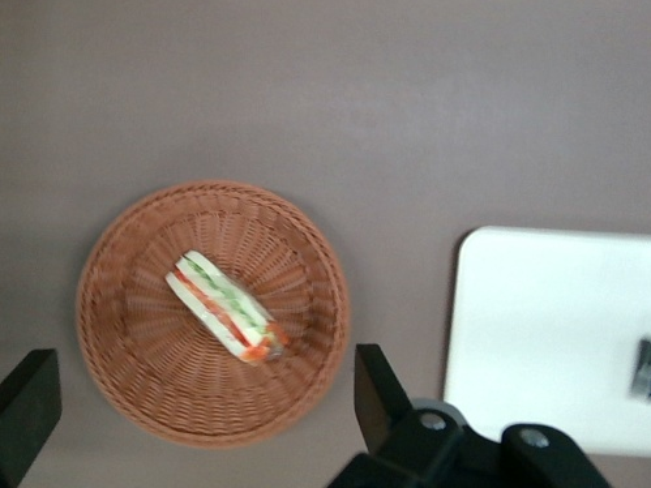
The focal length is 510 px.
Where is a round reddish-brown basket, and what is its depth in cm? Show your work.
Position in the image: (136, 371)
Edges: (77, 314), (347, 314)
Apparent size = 347 - 77 = 270 px
True size ≈ 29.0 cm
Depth = focal length * true size / apparent size = 510 * 29.0 / 270 = 54.8 cm
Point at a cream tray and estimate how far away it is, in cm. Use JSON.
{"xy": [532, 304], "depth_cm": 60.9}
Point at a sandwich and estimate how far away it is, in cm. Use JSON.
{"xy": [230, 307], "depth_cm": 49.9}
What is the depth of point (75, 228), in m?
0.59
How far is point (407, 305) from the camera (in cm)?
60.6
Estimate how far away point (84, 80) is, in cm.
58.1
